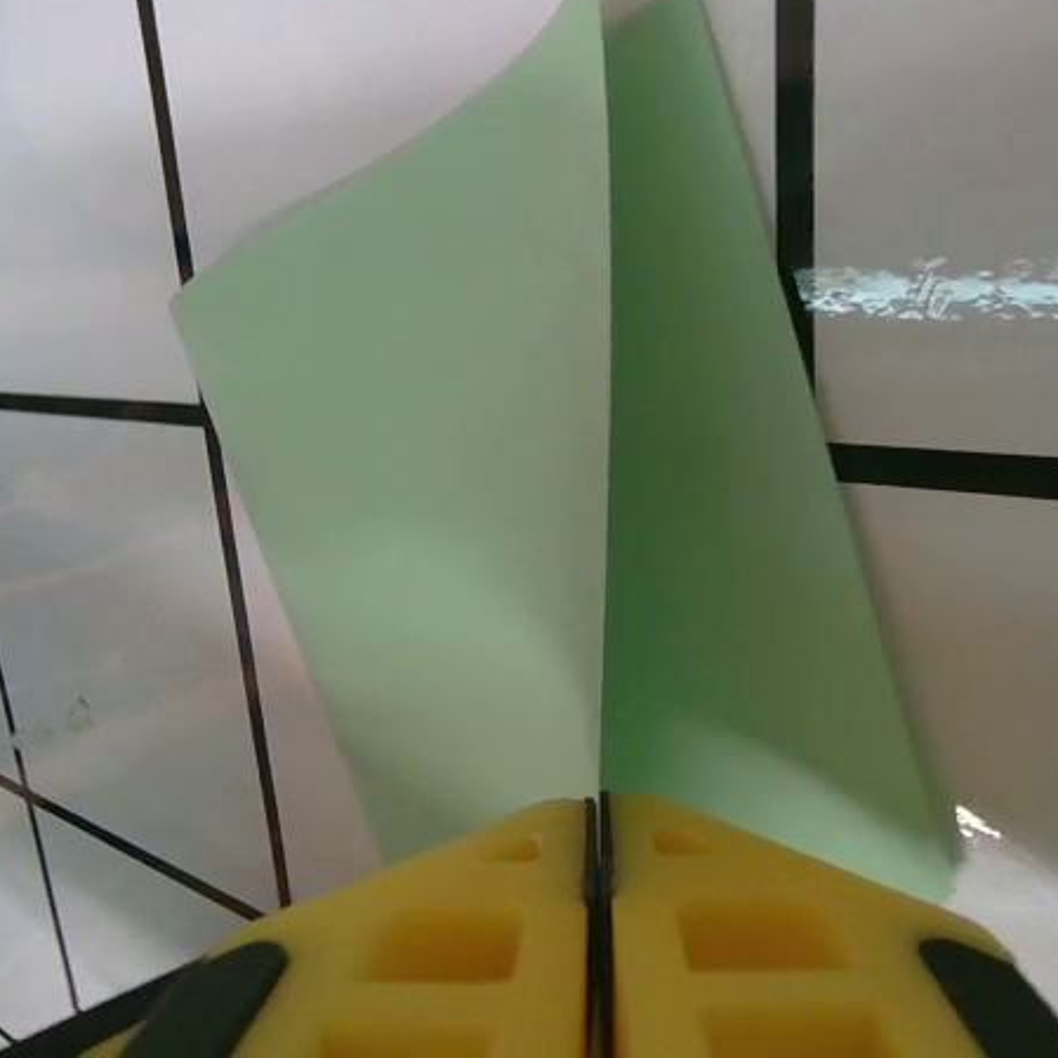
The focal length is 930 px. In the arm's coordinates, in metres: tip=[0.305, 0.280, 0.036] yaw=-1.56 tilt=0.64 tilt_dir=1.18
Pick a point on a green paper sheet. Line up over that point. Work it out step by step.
Green paper sheet: pixel (755, 710)
Spot straight below the gripper: (702, 754)
Error right in the picture ≈ 0.006 m
Error up in the picture ≈ 0.008 m
Picture right, in the arm's axes = (cos(yaw), sin(yaw)) = (cos(-1.56), sin(-1.56)) = (0.011, -1.000)
Picture up, in the arm's axes = (-sin(yaw), cos(yaw)) = (1.000, 0.011)
Move = error right × picture right + error up × picture up = 0.006 × (0.011, -1.000) + 0.008 × (1.000, 0.011) = (0.008, -0.006) m
New position = tip + move = (0.305, 0.280) + (0.008, -0.006) = (0.313, 0.274) m
Length of the move = √(0.008² + (-0.006)²) = 0.010 m
Already lined up (within 0.02 m)? 0.010 < 0.02, so yes
